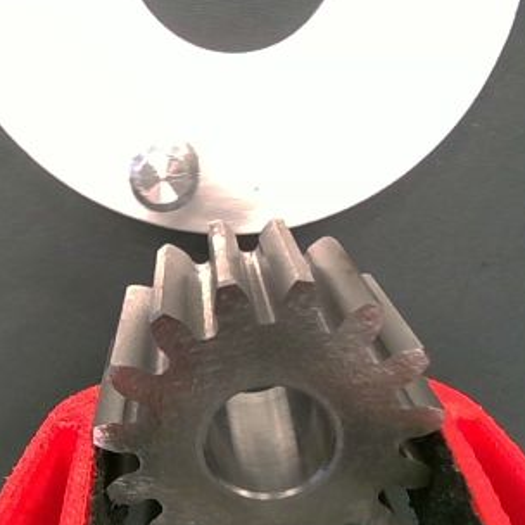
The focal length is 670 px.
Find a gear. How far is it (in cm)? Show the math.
Pixel: (223, 399)
Endpoints: (108, 366), (416, 438)
Apparent size = √((416 − 108)² + (438 − 366)²) = 316 px
Actual size ≈ 3.7 cm
Depth = focal length × actual size / apparent size = 670 × 3.7 / 316 = 7.8 cm
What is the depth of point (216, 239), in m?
0.088
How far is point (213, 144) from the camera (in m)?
0.159
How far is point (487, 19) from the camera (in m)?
0.154
